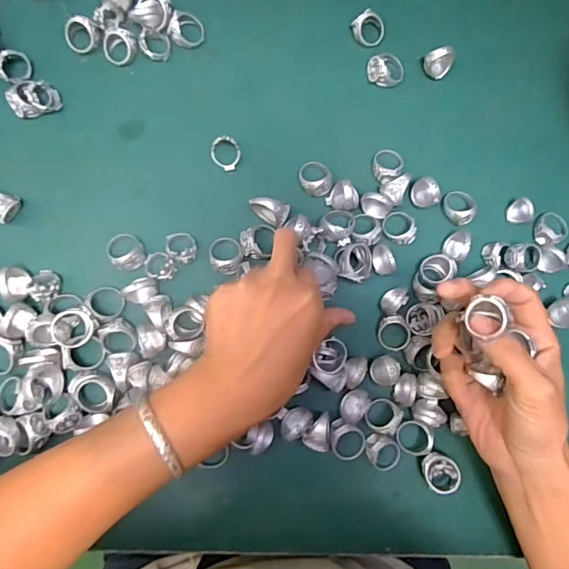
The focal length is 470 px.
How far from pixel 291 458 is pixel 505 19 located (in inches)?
16.35

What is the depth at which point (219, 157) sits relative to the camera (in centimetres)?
37.7

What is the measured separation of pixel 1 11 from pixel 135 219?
0.645ft

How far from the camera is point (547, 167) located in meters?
0.39

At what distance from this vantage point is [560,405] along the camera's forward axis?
268 mm

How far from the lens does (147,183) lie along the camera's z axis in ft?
1.26

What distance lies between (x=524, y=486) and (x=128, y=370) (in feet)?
0.89

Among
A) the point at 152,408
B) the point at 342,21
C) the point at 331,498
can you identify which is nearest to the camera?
the point at 152,408

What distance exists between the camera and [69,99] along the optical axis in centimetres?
37.9

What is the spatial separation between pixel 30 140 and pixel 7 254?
9.0 centimetres

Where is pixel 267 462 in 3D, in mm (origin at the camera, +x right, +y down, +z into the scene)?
(-12, 130, 349)

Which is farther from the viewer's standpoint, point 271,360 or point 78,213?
point 78,213

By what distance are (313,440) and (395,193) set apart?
196 mm

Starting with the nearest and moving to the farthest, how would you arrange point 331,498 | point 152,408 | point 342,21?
point 152,408 → point 331,498 → point 342,21

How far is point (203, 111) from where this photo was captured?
384mm

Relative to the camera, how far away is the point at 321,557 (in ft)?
1.15

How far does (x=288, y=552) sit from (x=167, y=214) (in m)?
0.27

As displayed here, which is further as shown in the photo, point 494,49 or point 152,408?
point 494,49

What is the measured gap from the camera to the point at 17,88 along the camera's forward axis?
14.24 inches

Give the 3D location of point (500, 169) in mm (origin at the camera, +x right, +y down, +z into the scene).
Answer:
(185, -98, 393)

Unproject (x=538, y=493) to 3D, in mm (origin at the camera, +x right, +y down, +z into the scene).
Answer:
(157, 129, 284)

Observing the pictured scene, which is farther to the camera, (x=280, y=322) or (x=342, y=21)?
(x=342, y=21)

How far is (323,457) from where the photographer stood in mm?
357
